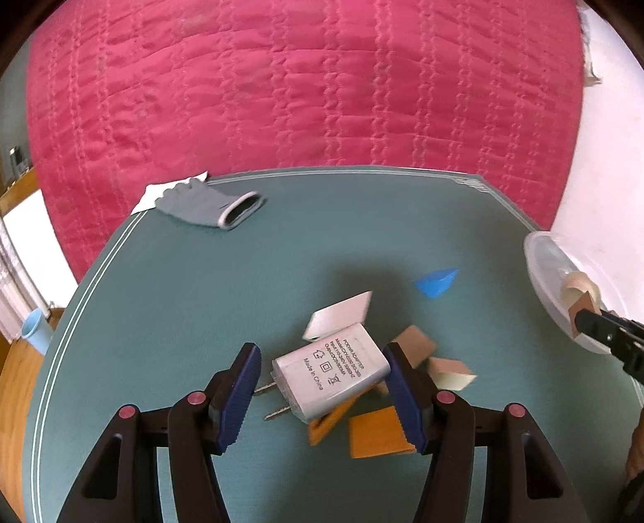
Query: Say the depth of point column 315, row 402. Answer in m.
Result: 0.086m
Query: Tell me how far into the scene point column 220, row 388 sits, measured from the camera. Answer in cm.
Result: 7.4cm
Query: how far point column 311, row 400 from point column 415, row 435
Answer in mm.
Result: 42mm
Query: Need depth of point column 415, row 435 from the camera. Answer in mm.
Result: 60mm
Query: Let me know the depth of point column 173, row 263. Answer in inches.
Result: 10.6in
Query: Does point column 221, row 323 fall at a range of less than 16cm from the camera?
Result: No
